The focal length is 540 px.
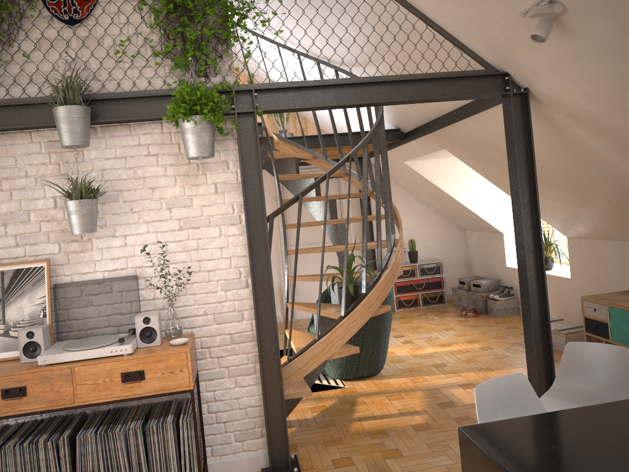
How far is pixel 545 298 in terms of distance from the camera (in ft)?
12.6

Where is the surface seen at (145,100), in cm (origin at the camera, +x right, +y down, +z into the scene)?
(-107, -72, 347)

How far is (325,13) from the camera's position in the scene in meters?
4.68

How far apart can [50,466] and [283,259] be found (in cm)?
549

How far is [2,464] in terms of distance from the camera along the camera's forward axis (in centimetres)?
296

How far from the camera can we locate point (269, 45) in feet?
21.7

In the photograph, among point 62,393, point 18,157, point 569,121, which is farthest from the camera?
point 569,121

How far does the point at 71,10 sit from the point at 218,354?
2360 millimetres

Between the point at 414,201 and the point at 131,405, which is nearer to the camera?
the point at 131,405

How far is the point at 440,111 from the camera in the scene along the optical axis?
508 centimetres

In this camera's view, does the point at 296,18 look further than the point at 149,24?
Yes

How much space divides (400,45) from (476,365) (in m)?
3.13

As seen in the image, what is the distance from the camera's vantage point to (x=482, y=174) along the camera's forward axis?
5.94 meters

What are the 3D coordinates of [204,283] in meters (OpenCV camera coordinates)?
(-0.72, 0.46, 3.56)

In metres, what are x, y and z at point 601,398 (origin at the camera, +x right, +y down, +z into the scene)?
(1.41, 0.91, 2.68)

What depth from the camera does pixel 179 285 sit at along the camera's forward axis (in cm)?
339

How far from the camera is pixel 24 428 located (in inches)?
127

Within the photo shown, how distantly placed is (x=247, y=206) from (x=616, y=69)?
2.33m

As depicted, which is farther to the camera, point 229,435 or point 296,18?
point 296,18

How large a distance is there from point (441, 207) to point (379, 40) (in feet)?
14.1

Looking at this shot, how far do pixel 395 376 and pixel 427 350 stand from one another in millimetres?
928

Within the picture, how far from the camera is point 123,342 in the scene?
3101 millimetres

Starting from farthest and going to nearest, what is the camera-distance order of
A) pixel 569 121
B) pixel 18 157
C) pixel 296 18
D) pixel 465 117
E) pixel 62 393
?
pixel 296 18 → pixel 465 117 → pixel 569 121 → pixel 18 157 → pixel 62 393
